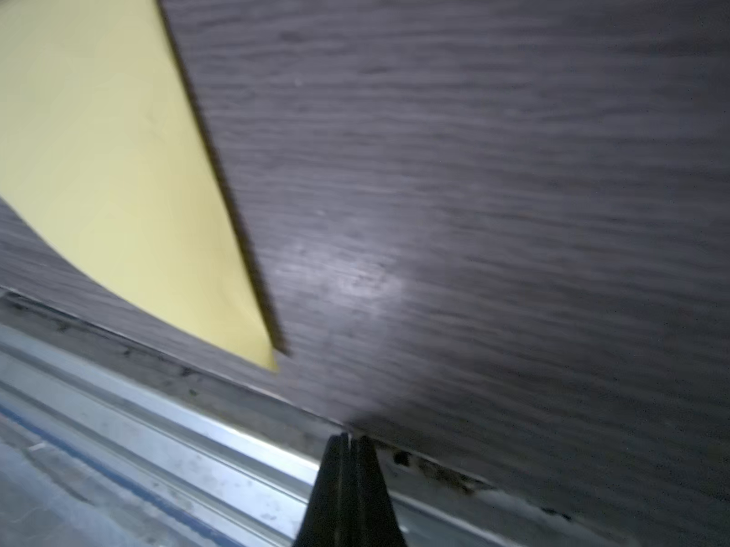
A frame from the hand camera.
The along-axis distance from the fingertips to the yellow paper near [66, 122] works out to 4 centimeters.
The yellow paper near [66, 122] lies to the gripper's left.
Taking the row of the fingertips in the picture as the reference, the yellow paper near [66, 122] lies above it.
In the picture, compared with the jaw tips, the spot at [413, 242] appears higher.
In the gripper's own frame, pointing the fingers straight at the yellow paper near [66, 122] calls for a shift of 9 centimeters to the left and 9 centimeters up.
